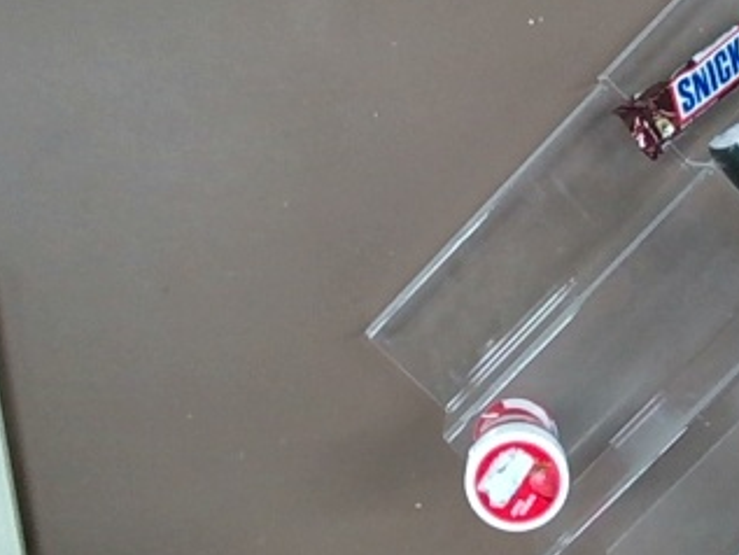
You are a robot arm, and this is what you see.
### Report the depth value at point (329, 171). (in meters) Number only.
0.611

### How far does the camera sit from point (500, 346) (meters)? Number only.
0.604

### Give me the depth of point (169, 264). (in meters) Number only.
0.632

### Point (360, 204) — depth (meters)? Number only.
0.611

